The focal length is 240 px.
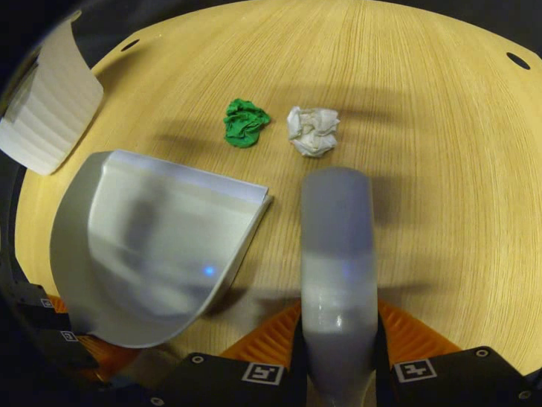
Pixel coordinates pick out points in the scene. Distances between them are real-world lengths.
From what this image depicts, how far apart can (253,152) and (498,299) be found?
228 mm

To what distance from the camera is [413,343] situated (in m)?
0.075

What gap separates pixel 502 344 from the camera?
0.271 ft

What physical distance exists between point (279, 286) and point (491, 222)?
0.534ft

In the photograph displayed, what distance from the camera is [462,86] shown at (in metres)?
0.148

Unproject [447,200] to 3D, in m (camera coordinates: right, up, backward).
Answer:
(0.121, 0.002, -0.130)

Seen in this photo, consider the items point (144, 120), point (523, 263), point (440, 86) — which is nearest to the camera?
point (523, 263)

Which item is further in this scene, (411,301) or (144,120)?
(144,120)

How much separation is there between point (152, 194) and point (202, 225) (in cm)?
6.3

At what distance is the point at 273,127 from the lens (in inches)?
7.06

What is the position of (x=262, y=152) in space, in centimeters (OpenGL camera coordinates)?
(-0.8, 4.3, -17.5)

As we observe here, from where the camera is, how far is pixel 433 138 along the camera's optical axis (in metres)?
0.144

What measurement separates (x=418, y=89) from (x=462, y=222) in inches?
5.48

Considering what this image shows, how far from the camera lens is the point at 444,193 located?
5.21 inches

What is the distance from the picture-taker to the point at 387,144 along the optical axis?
0.153m

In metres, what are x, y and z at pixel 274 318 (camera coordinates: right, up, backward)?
(-0.002, -0.072, -0.118)

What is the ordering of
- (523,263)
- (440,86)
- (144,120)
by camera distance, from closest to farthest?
(523,263) < (440,86) < (144,120)

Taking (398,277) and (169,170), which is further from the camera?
(169,170)

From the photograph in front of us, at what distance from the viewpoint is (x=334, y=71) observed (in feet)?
0.606

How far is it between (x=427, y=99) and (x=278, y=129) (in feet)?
0.441

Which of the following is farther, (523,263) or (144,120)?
(144,120)

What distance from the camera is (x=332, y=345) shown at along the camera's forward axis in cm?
9.0

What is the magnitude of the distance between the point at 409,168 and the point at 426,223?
0.152 ft
